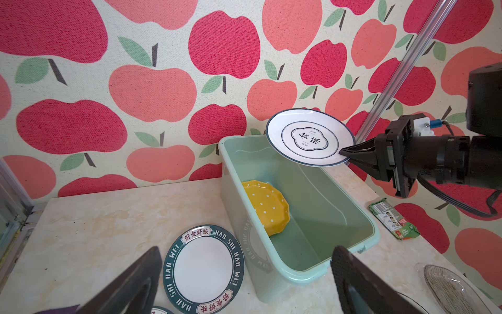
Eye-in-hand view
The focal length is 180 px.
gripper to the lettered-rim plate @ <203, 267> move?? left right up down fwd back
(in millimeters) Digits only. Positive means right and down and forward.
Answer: -99, 321, 196
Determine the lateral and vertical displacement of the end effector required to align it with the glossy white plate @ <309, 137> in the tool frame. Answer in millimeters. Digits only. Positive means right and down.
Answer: 137, 51
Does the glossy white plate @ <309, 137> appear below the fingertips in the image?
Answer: no
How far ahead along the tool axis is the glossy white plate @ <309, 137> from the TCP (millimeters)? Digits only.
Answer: 284
